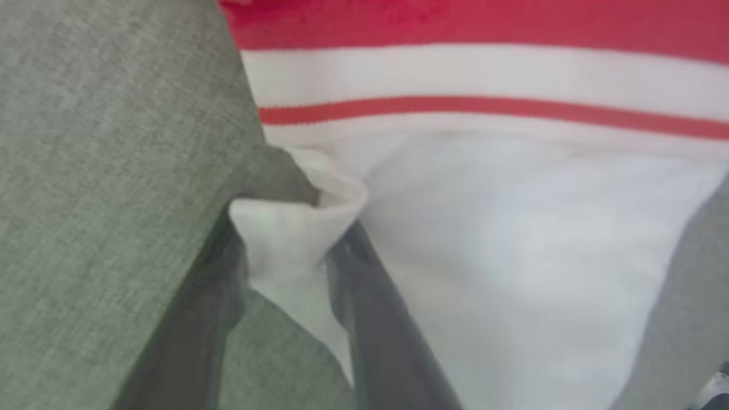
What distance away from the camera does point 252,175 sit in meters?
0.09

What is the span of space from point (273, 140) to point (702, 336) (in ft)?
0.43

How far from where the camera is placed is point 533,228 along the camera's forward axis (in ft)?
0.31

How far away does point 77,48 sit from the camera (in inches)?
2.87

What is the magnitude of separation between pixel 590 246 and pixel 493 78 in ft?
0.15

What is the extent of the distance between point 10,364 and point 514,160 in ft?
0.42

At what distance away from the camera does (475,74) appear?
8.5 centimetres

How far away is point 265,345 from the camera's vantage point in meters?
0.10

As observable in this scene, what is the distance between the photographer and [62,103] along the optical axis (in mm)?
75

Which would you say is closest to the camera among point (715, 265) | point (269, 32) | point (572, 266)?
point (269, 32)

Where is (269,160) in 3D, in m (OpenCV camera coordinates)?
(-0.021, -0.010, 0.085)

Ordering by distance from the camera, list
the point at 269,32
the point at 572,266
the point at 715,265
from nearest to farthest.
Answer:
1. the point at 269,32
2. the point at 572,266
3. the point at 715,265

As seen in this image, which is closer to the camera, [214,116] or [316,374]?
[214,116]

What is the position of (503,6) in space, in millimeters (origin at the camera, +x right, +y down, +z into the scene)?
(28, -41, 82)

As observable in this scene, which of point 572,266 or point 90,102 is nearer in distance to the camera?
point 90,102

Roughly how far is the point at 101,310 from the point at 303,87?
0.230 ft

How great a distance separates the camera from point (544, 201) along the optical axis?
0.09 metres

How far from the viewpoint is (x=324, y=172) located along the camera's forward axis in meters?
0.08

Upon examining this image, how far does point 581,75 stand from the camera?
9.0 centimetres

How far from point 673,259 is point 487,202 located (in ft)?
0.20

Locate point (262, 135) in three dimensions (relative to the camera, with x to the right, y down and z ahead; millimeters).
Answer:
(-22, -15, 84)
